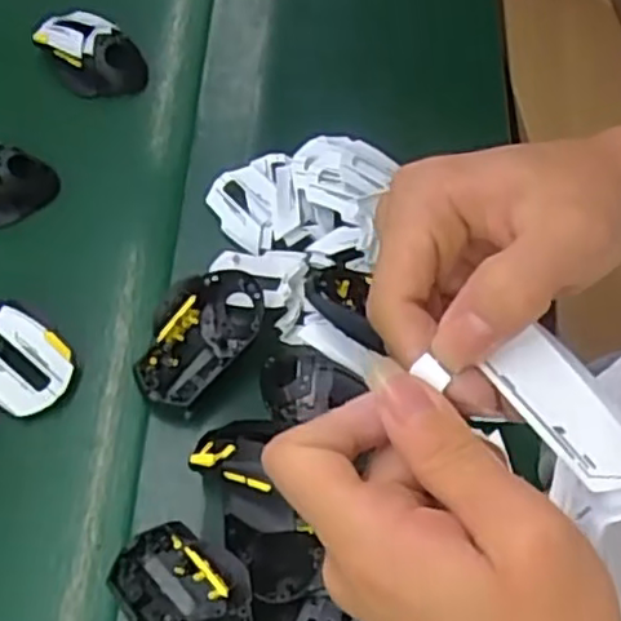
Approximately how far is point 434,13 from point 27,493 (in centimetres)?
68.5

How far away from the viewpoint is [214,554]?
0.546 m

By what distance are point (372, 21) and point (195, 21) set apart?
214 mm

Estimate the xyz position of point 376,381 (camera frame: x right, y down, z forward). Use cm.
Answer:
(2.0, 2.1, 24.0)

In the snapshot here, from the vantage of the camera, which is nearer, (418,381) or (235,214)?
(418,381)

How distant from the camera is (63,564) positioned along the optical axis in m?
0.570

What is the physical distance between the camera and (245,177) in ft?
2.289

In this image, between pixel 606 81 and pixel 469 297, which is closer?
pixel 469 297

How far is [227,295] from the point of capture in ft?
2.085

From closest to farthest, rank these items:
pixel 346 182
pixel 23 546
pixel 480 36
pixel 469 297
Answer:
pixel 469 297 → pixel 23 546 → pixel 346 182 → pixel 480 36

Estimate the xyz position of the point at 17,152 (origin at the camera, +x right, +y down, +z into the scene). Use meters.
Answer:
(-0.252, -0.136, 0.702)

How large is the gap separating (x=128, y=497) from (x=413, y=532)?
16.29 inches

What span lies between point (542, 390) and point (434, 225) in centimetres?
6.1

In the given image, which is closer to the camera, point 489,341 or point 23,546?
point 489,341

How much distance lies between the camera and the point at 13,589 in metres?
0.572

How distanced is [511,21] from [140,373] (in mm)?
647

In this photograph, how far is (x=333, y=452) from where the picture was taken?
237mm

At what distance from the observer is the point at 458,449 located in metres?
0.229

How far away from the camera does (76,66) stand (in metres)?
0.762

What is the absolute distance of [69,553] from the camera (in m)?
0.573

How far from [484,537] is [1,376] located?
0.478 meters

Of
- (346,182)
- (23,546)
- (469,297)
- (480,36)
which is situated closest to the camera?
(469,297)

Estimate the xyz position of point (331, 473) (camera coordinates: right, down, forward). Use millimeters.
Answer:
(6, 46, 231)
